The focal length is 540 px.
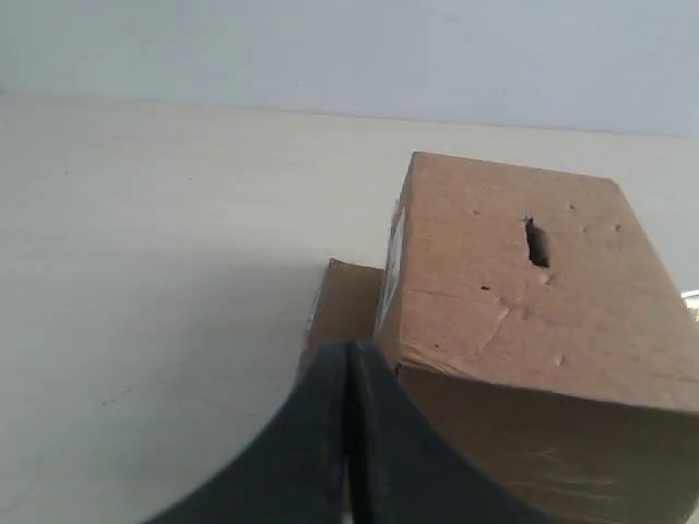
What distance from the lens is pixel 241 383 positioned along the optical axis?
1.065 ft

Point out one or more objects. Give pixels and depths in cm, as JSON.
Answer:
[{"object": "box", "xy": [525, 317], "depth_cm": 23.5}]

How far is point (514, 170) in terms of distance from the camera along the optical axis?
34.9 cm

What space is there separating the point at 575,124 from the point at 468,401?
0.579 m

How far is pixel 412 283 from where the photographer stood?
0.248 metres

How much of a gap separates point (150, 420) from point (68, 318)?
0.105 m

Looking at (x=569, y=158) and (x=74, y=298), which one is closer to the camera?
(x=74, y=298)

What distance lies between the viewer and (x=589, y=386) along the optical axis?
0.205m

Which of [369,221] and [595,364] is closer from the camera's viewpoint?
[595,364]

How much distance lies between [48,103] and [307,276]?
418 mm

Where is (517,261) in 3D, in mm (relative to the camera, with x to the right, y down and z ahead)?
(85, 12, 268)

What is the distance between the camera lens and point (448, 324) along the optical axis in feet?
0.746

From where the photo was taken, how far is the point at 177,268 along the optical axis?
1.333 feet

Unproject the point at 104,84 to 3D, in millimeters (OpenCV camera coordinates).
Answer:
(-283, -180, 634)

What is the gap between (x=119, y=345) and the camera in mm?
341

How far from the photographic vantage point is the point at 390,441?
0.253ft

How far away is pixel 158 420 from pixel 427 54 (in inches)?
19.60

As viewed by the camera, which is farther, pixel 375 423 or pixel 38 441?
pixel 38 441
